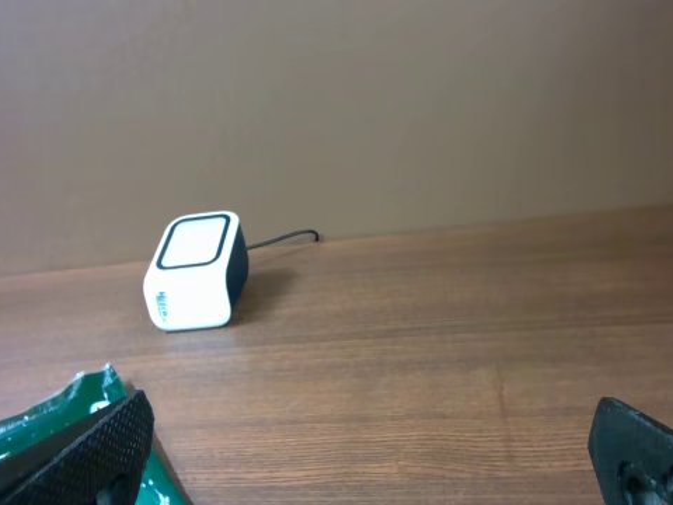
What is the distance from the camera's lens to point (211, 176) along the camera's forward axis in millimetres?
621

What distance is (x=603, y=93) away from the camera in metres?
0.514

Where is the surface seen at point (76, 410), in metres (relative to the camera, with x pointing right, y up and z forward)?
(-0.210, -0.128, 0.384)

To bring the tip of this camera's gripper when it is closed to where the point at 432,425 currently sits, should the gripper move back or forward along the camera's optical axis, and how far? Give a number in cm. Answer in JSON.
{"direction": "forward", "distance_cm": 22.2}

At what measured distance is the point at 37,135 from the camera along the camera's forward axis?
0.622 metres

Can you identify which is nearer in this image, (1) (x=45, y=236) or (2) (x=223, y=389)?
(2) (x=223, y=389)

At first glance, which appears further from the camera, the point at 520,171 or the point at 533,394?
the point at 520,171

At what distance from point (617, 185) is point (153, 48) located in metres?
0.601

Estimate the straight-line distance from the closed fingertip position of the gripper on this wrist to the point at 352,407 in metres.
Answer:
0.266

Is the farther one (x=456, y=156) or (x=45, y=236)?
(x=45, y=236)

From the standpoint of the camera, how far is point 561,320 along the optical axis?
0.393m

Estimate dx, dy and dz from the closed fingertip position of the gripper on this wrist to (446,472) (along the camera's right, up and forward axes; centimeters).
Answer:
(6.2, -10.4, 18.7)

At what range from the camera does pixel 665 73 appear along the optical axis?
0.496 m

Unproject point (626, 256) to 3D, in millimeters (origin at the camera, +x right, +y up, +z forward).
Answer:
(314, -4, 467)

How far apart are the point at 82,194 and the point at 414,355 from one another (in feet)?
1.718

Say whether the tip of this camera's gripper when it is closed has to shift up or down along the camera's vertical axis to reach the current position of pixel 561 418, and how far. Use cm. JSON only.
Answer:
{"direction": "down", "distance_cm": 8.0}

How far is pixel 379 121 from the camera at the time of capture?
1.841 feet

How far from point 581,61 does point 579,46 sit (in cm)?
1.6

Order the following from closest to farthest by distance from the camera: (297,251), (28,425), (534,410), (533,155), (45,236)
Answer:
(534,410), (28,425), (533,155), (297,251), (45,236)

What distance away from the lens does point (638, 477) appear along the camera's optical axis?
0.246ft

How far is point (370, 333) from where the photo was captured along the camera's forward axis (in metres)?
0.429

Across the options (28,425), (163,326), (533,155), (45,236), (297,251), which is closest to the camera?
(28,425)

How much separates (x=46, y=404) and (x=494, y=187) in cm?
52.7

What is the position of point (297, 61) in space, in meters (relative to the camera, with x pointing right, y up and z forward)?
(-0.044, 0.226, 0.541)

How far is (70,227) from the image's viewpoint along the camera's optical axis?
2.231ft

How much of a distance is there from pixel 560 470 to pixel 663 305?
21.6cm

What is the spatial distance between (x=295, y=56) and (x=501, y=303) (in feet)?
1.199
